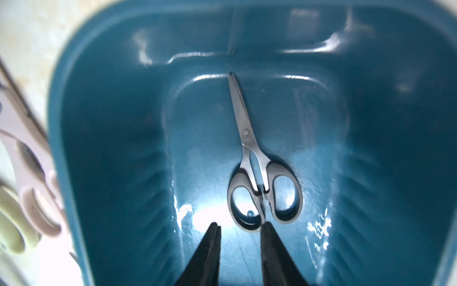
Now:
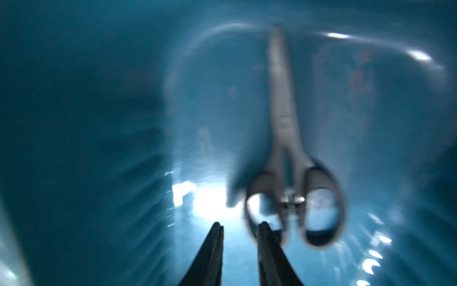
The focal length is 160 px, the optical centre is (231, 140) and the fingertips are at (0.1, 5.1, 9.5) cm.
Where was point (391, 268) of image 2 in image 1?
[339, 227]
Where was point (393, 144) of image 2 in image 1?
[320, 137]
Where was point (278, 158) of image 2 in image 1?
[246, 160]
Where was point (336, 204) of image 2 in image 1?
[292, 185]
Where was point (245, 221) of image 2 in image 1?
[232, 213]
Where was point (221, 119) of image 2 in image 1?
[203, 138]
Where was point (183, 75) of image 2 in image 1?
[173, 112]
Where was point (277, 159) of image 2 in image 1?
[246, 161]
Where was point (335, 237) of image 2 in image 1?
[299, 211]
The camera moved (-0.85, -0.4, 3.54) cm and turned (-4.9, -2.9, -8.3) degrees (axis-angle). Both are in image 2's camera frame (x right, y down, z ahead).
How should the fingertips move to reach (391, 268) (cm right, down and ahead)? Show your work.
In image 1: (339, 227)
Lens distortion: small
With the camera's turn undone = (339, 227) rotated by (4.9, 2.9, 8.3) degrees = (333, 227)
Parallax in x = 333 - 391 = -58 px
Pixels from centre = 333 - 231 = 102 px
Depth = (focal length × move right - pixels from centre × move ahead) / parallax = (160 × (-0.85) - 102 × 3.54) / (-58) = (-136 - 361.08) / (-58) = -497.08 / (-58) = 8.6 cm
Right of the camera ≈ 8.6 cm
Down from the camera ≈ 6.4 cm
From the fingertips = (right, down, depth) - fingertips = (8.6, 6.4, 8.6) - (0.1, 5.1, 9.5) = (8.5, 1.3, -0.9) cm
Is that point where the fingertips would close? no
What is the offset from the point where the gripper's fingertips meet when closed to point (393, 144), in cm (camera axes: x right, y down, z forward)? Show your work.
In image 1: (320, 137)
Lens distortion: small
With the camera's turn undone = (320, 137) rotated by (4.9, 2.9, 8.3) degrees = (332, 137)
Parallax in x = 332 - 393 = -61 px
Pixels from centre = 332 - 231 = 101 px
Depth = (focal length × move right - pixels from centre × move ahead) / parallax = (160 × (-0.85) - 101 × 3.54) / (-61) = (-136 - 357.54) / (-61) = -493.54 / (-61) = 8.1 cm
Right of the camera = (x - centre x) × depth / focal length = (393 - 231) × 8.1 / 160 = 8.2 cm
Down from the camera = (y - centre y) × depth / focal length = (144 - 140) × 8.1 / 160 = 0.2 cm
From the fingertips = (right, down, depth) - fingertips = (8.2, 0.2, 8.1) - (0.1, 5.1, 9.5) = (8.1, -4.9, -1.4) cm
Is that point where the fingertips would close? no
